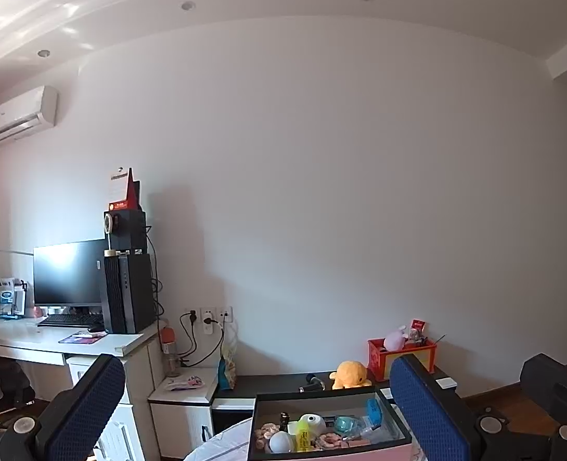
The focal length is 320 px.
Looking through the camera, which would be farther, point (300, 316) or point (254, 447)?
point (300, 316)

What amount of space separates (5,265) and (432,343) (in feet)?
9.278

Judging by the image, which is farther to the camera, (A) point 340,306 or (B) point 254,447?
(A) point 340,306

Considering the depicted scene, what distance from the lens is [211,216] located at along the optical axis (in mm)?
1702

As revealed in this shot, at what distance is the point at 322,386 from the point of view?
4.489 ft

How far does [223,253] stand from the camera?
168.7cm

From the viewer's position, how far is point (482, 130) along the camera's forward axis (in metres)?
1.797

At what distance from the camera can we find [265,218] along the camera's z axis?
1710mm

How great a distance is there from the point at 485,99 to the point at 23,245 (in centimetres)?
337.2

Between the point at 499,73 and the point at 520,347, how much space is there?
2008mm

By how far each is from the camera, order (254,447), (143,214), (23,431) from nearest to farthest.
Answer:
1. (23,431)
2. (254,447)
3. (143,214)

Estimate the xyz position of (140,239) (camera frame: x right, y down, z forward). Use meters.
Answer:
(-0.721, 0.033, 1.507)

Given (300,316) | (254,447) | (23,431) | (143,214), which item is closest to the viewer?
(23,431)

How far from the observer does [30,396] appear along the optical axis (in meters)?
1.216

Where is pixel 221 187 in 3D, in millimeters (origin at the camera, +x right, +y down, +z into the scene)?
(-335, -237, 1717)

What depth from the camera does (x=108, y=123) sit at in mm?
1737

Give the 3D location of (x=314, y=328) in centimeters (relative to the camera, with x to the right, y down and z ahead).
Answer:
(17.5, 52.4, 166.6)

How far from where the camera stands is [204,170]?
172.3 cm

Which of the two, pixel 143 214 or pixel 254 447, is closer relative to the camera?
pixel 254 447

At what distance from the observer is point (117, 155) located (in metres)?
1.720

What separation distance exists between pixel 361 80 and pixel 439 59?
0.682 m

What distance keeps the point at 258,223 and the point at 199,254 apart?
35.8 centimetres

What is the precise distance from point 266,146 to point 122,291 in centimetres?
106.7
